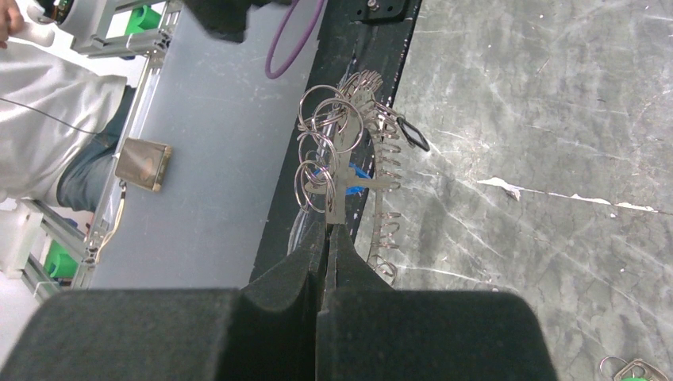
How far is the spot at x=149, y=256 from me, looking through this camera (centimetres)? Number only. 52.4
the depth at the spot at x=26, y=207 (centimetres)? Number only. 77.3
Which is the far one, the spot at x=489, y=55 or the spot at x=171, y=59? spot at x=171, y=59
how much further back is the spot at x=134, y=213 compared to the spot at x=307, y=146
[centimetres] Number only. 18.2
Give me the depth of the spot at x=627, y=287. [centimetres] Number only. 22.3
